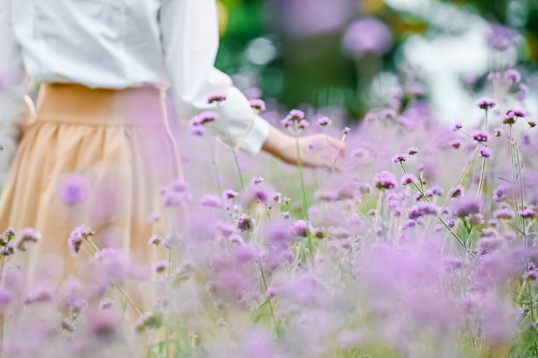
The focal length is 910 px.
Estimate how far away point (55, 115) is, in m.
1.889
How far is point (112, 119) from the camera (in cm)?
188.7
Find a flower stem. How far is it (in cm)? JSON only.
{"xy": [303, 187], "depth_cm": 162.7}
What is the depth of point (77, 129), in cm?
187.4
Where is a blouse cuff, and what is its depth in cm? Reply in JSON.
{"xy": [256, 136], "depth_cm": 186.2}
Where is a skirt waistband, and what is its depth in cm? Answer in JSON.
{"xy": [101, 105], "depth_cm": 187.8}
